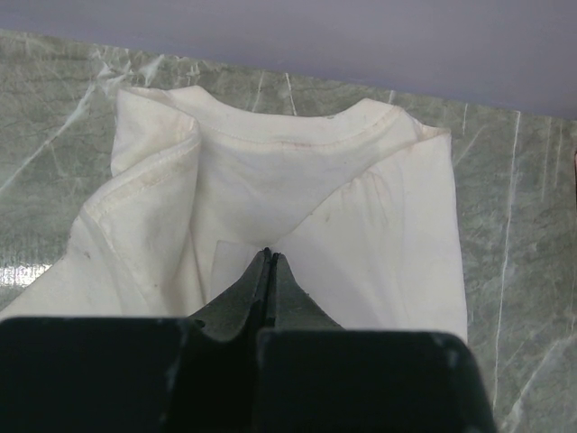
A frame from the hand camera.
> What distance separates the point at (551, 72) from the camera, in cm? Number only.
27.0
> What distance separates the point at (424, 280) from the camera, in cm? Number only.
26.8
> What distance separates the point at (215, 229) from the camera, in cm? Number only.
22.3
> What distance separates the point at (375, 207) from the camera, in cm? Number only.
25.9
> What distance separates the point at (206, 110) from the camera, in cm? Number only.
22.7
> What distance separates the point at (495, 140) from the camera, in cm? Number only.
32.4
